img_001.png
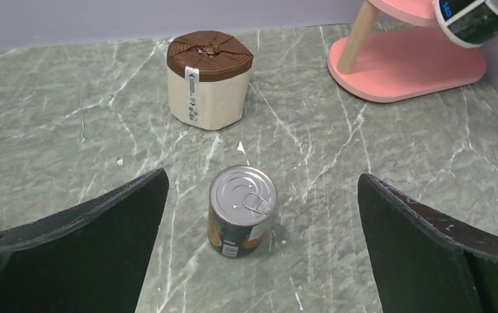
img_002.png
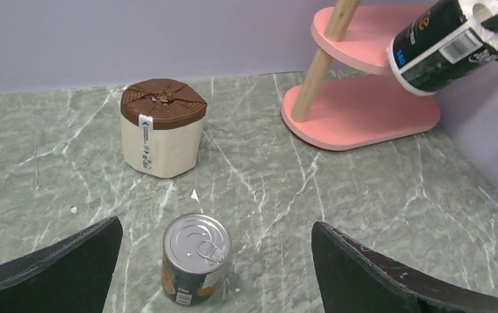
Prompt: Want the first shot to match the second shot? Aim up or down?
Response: Up

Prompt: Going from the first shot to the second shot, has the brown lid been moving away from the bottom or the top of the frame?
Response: The top

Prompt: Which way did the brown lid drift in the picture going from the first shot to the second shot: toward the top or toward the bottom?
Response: Toward the bottom

